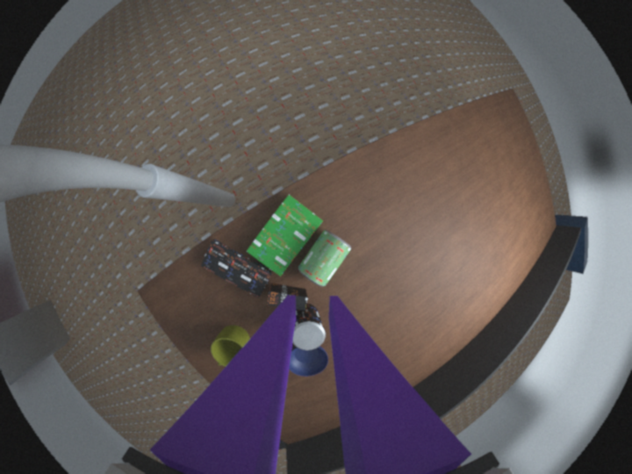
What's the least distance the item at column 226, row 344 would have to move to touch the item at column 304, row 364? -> 10.1cm
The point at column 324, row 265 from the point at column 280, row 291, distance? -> 11.6cm
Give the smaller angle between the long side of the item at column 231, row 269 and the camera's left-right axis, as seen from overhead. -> 29°
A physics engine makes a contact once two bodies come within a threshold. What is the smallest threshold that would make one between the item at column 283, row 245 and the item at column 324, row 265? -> 1.5cm
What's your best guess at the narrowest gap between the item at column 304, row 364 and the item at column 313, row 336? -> 3.2cm
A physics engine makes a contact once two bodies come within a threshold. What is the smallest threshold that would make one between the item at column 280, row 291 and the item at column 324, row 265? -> 3.7cm
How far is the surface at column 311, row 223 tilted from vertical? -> 90°
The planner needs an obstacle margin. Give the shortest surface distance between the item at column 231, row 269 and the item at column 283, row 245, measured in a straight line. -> 0.8cm
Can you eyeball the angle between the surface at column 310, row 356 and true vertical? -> 89°
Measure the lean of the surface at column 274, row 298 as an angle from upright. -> 89°
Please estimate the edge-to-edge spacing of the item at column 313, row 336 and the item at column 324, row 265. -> 6.5cm
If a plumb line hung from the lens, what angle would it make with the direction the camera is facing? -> 9°
